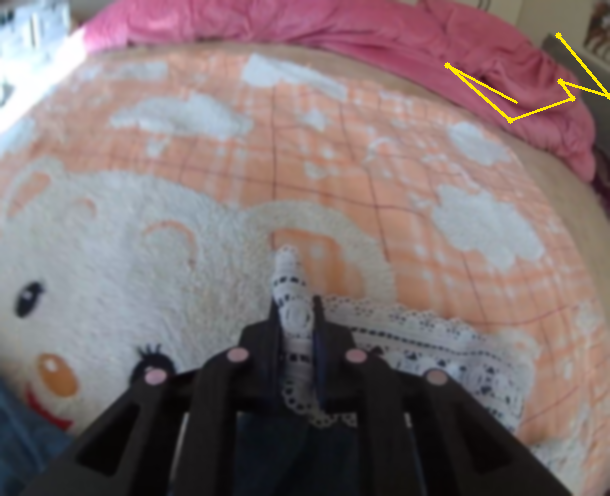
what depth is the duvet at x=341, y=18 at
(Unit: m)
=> Roughly 0.421 meters.
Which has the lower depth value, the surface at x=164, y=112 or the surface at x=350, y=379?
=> The surface at x=350, y=379.
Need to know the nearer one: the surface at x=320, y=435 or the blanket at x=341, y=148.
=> The surface at x=320, y=435.
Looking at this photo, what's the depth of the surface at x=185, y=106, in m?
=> Roughly 0.239 meters.
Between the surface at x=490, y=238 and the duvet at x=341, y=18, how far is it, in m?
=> Roughly 0.552 meters.
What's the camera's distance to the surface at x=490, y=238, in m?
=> Roughly 0.194 meters.
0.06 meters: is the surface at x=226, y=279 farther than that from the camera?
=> Yes.
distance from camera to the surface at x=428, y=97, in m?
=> Roughly 0.407 meters.
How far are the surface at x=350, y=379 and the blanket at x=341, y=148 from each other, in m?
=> Roughly 0.196 meters.
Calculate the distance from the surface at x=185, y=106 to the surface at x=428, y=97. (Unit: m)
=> Roughly 0.426 meters.
